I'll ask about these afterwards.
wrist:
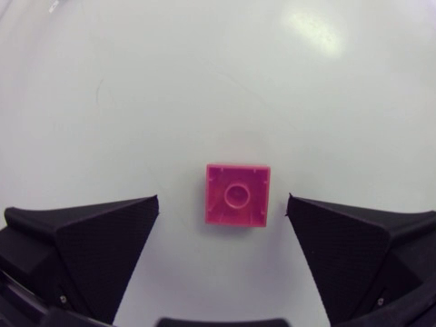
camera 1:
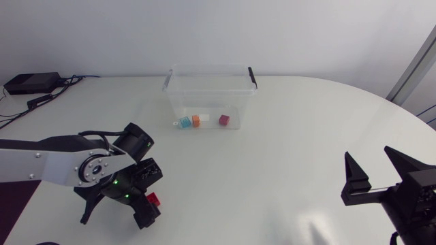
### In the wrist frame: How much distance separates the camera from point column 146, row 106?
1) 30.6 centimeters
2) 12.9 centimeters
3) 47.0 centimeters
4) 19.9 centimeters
2)

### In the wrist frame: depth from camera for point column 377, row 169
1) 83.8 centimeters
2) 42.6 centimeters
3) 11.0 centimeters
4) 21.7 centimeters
3)

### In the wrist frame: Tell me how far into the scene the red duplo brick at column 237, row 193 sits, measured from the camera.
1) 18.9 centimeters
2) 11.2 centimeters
2)

